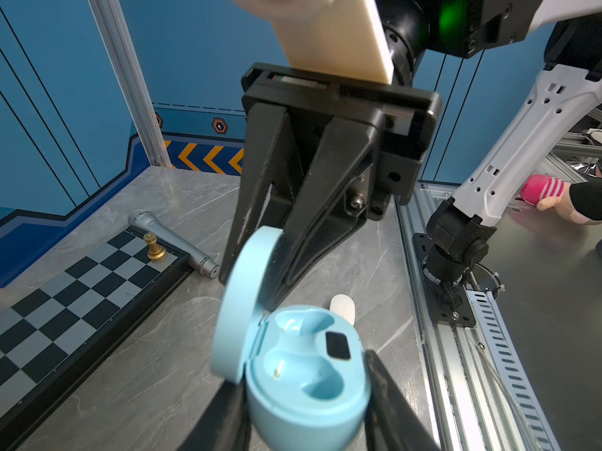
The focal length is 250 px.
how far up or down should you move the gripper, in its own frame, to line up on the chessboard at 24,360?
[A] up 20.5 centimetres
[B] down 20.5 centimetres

[B] down 20.5 centimetres

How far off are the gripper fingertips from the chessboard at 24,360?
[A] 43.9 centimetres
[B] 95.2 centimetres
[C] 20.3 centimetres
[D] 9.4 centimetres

[A] 43.9 centimetres

